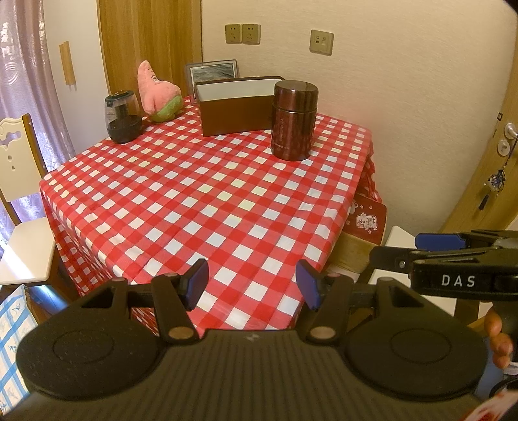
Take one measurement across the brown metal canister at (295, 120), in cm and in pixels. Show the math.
Real size ≈ 10.7 cm
Endpoints: (272, 118), (315, 122)
Apparent size = √((315 - 272)² + (122 - 118)²) = 43 px
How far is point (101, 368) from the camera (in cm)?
3.9
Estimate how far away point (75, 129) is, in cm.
104.3
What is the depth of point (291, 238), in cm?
41.9
